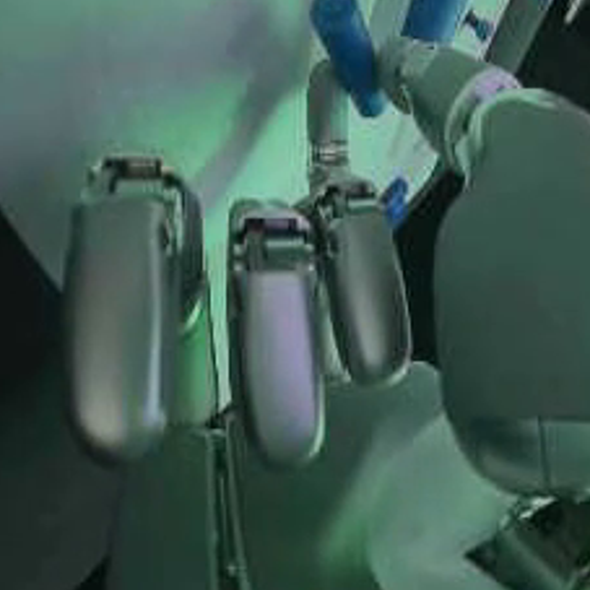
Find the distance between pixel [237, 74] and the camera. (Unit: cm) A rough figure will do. 10 cm
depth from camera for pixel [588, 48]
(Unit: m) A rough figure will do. 1.37 m
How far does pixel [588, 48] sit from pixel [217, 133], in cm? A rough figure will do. 247 cm
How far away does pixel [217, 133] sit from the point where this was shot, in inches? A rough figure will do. 5 in
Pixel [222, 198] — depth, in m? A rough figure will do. 0.15 m
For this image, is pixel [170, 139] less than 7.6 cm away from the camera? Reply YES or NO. NO
